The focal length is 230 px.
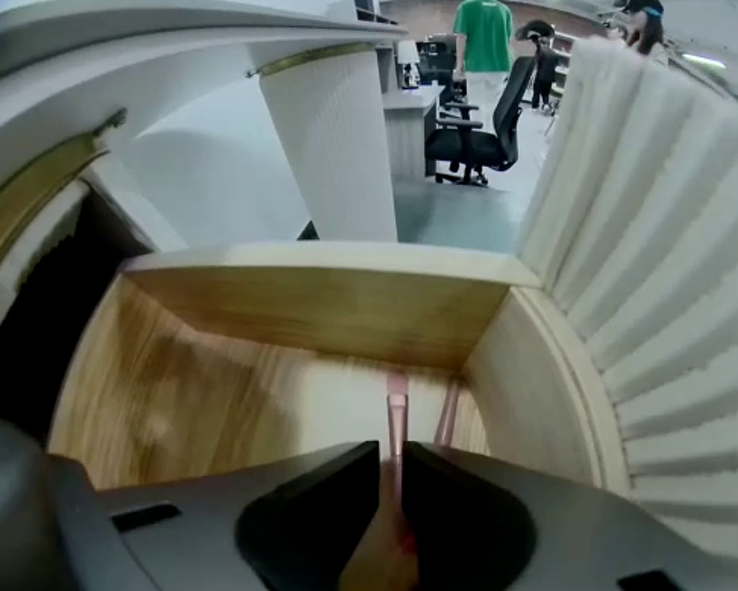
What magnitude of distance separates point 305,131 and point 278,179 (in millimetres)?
455

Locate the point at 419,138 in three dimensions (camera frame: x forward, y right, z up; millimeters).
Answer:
(1184, 262, 899)

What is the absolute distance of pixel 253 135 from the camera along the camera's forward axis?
0.720m

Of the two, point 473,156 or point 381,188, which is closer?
point 381,188

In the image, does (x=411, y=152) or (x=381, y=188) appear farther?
(x=411, y=152)

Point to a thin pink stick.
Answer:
(397, 420)

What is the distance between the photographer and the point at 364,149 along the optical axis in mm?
573

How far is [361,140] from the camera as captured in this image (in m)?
0.551

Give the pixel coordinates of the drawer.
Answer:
[322,311]

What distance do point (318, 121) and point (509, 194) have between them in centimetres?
119.5

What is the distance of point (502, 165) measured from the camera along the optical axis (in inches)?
47.28

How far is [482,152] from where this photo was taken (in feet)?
3.837

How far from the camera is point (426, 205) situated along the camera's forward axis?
47.66 inches

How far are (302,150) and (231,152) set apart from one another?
1.058 feet

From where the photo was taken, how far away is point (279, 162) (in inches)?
34.28

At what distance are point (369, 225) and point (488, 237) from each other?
607 millimetres

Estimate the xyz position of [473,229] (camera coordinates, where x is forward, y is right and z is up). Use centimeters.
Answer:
(103.5, 49.5, 32.9)

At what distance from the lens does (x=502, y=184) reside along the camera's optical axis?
1636 millimetres

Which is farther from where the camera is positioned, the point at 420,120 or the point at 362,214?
the point at 420,120
